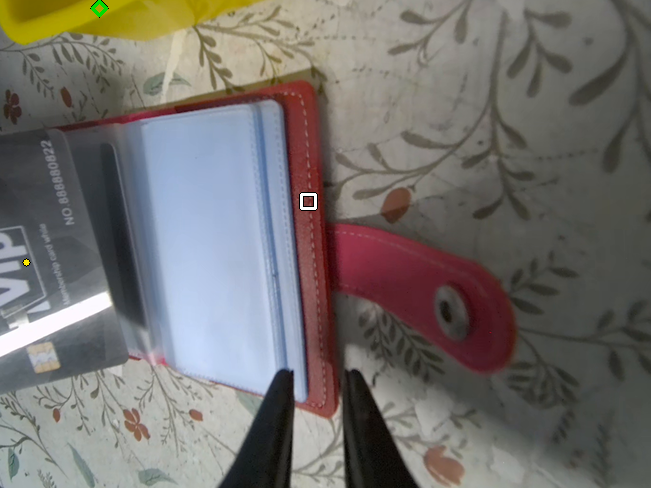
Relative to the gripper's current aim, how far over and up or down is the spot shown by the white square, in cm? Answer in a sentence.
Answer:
Move 0.5 centimetres left and 4.6 centimetres up.
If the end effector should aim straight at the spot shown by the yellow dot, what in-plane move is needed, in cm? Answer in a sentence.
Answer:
I'd say 9.9 centimetres left and 2.5 centimetres up.
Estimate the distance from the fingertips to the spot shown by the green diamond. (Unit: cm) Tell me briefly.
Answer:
approx 11.1 centimetres
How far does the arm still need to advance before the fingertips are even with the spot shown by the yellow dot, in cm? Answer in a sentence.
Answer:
It's 2.4 centimetres.
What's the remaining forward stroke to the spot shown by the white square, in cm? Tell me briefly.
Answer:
Approx. 2.4 centimetres.
